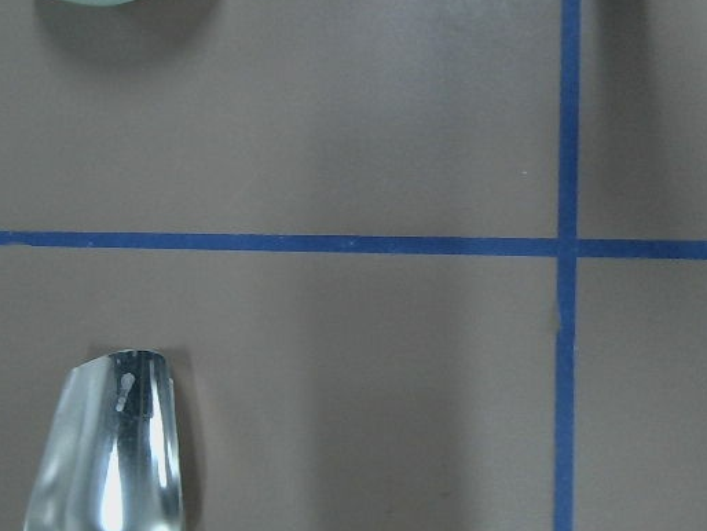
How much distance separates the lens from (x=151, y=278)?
39.5 centimetres

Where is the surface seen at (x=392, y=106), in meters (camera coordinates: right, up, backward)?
(0.023, 0.092, -0.369)

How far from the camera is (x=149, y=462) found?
370 millimetres

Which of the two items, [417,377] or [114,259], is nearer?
[417,377]

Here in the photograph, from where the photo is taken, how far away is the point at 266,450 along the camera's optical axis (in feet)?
1.242

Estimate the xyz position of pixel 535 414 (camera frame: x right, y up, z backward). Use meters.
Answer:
(0.099, -0.081, -0.350)

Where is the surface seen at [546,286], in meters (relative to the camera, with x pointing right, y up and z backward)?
(0.106, -0.012, -0.351)

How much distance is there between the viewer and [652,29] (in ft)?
1.126

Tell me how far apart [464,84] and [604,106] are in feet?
0.251

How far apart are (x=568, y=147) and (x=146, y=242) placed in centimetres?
25.7

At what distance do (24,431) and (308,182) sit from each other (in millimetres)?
247

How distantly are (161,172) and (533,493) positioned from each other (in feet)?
0.942

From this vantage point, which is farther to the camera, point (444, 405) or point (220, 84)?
point (220, 84)

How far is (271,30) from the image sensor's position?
0.383 meters

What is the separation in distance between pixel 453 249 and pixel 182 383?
0.183 metres

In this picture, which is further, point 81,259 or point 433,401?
point 81,259

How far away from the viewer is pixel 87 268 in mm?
404

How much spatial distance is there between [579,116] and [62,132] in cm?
31.9

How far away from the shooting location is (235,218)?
1.264ft

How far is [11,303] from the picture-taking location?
0.414 metres

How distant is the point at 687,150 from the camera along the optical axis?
339mm
